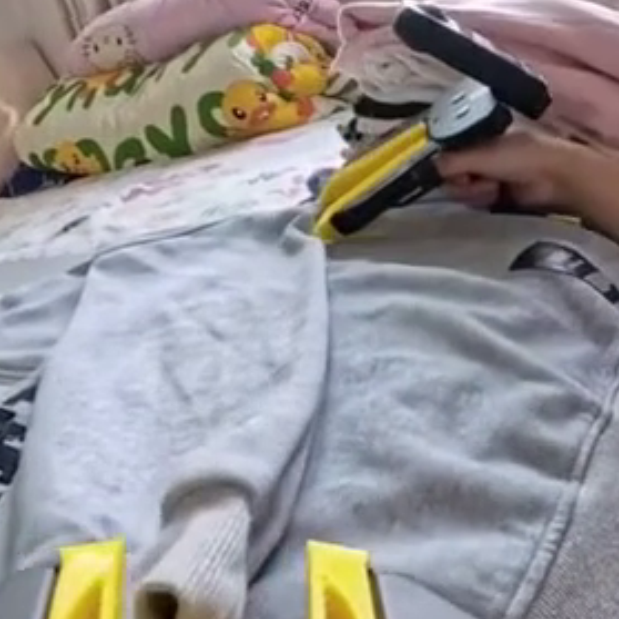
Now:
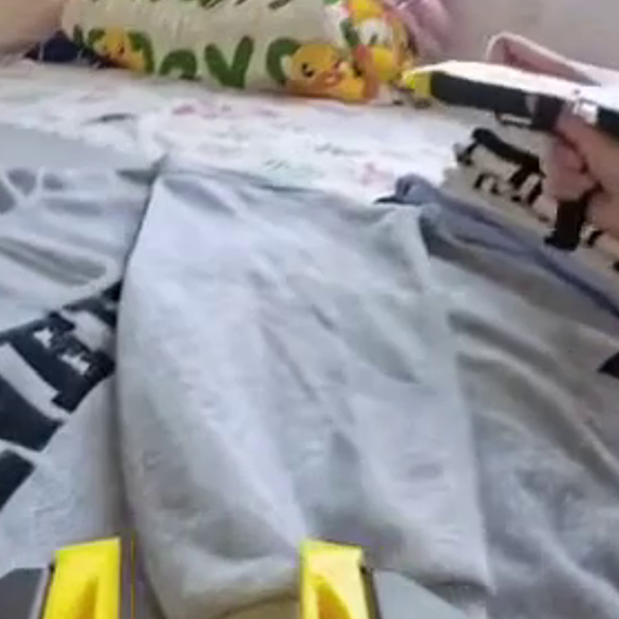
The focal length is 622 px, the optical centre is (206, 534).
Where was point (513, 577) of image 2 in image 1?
[377, 491]
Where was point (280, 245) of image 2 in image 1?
[190, 282]
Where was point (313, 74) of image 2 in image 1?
[246, 115]
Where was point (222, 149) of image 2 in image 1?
[165, 216]
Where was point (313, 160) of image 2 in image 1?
[247, 193]
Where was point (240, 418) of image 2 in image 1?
[128, 439]
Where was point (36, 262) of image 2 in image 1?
out of view
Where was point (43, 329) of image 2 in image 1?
out of view
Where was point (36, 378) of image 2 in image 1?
out of view
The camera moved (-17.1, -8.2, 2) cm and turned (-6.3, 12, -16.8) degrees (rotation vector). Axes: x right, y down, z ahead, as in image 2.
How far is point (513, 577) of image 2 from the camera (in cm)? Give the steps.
In image 1: (377, 491)
Lens distortion: too large to triangulate
Depth ~ 40.3 cm
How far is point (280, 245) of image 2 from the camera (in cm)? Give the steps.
In image 1: (190, 282)
Lens distortion: too large to triangulate
Depth ~ 78.9 cm
